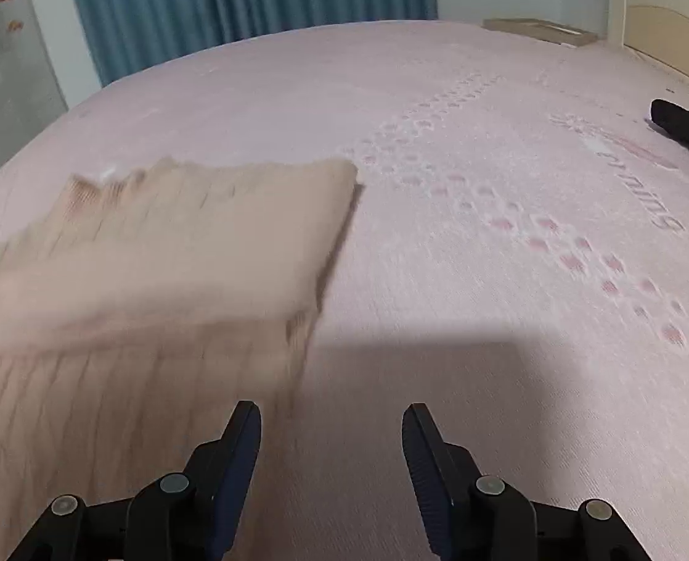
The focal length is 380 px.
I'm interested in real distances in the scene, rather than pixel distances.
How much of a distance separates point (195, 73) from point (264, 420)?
896 mm

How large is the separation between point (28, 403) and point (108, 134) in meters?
0.54

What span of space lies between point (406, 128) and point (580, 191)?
17.2 centimetres

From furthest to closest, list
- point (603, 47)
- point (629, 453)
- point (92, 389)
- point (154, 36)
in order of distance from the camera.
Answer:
1. point (154, 36)
2. point (603, 47)
3. point (92, 389)
4. point (629, 453)

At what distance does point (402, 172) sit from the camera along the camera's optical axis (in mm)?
279

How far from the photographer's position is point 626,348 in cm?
14.9

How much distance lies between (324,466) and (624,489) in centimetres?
12.2

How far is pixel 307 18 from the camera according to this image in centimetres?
160.9

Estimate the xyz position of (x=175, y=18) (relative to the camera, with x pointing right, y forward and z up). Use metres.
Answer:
(-0.864, 1.522, 1.419)

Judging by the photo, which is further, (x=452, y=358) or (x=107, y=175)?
(x=107, y=175)

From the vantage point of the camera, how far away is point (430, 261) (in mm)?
204

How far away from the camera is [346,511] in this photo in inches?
4.55

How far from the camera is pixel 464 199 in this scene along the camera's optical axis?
0.807 feet

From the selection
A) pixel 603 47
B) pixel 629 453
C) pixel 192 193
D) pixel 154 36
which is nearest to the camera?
pixel 629 453

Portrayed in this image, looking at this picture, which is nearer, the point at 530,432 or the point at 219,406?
the point at 530,432

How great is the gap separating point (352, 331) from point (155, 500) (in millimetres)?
123

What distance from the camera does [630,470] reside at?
0.11 metres

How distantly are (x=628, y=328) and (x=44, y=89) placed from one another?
2716 mm

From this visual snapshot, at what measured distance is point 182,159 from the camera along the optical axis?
35.6 cm

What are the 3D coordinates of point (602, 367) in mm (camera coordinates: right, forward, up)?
(120, 144, -37)

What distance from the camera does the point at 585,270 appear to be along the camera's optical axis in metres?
0.19

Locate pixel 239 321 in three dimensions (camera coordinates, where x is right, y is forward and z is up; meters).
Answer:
(-0.048, 0.170, -0.019)
